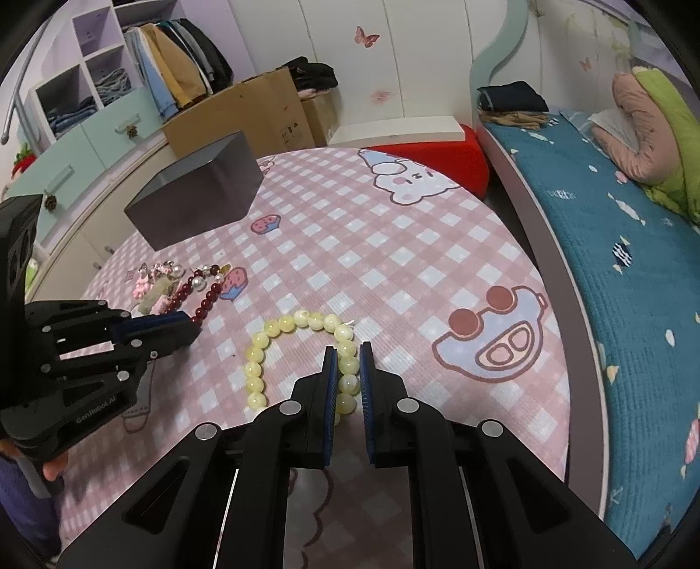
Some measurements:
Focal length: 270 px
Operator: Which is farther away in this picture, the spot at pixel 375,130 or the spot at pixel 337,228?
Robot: The spot at pixel 375,130
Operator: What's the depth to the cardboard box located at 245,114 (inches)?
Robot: Roughly 26.6 inches
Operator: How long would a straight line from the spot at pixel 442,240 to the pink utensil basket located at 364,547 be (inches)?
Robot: I can't find the pink utensil basket in this picture.
